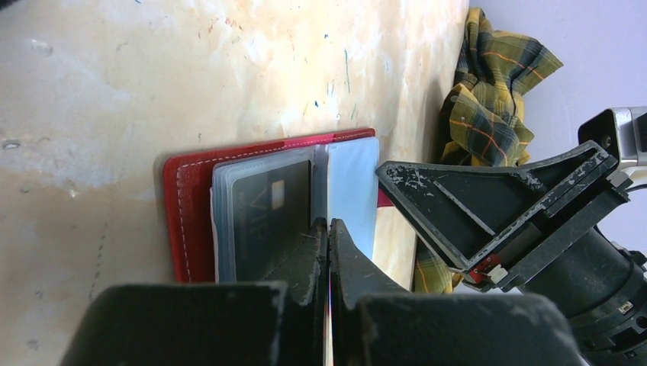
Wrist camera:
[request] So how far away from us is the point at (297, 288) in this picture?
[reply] approx. 7.4 cm
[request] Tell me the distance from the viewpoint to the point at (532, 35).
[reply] approx. 52.7 cm
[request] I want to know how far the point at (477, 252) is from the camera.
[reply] approx. 18.9 cm
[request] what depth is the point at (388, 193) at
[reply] approx. 22.2 cm
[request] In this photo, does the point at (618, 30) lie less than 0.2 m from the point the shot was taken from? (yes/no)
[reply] no
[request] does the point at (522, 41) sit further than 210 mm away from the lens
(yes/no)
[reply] yes
